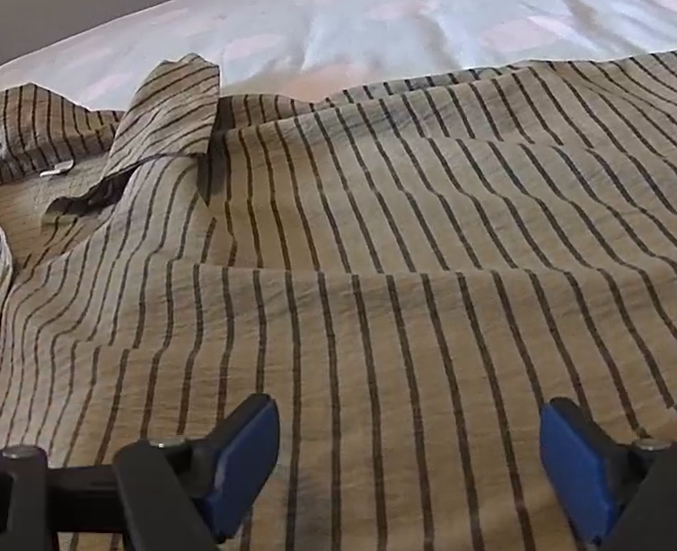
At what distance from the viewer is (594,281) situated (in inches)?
7.56

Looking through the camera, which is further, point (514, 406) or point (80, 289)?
point (80, 289)

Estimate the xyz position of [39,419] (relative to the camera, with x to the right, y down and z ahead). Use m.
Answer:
(-0.098, 0.046, 0.205)

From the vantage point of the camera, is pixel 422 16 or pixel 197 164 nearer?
pixel 197 164

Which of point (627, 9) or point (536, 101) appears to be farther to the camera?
point (627, 9)

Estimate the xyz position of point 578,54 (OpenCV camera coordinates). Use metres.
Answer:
(0.148, -0.139, 0.394)

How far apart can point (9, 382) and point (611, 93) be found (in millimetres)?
295

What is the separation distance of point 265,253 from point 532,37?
11.30 inches

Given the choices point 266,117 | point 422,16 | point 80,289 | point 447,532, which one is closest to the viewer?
point 447,532

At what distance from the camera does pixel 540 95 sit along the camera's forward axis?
315 millimetres

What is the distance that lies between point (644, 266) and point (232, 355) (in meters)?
0.129

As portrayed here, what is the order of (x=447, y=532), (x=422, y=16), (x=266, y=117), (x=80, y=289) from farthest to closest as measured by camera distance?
(x=422, y=16) > (x=266, y=117) > (x=80, y=289) > (x=447, y=532)

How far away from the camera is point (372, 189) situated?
0.939 ft

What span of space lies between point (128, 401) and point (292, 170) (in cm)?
16.0

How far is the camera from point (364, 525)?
149 millimetres

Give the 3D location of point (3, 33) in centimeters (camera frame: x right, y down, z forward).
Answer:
(-99.2, -68.7, 172.9)

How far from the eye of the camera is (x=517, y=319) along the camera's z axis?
7.47 inches

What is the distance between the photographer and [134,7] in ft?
5.560

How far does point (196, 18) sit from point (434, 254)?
652 millimetres

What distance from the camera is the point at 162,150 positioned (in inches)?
12.92

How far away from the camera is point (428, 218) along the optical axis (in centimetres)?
25.5

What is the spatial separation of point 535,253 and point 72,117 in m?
0.346

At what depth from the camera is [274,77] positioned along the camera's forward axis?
0.491m
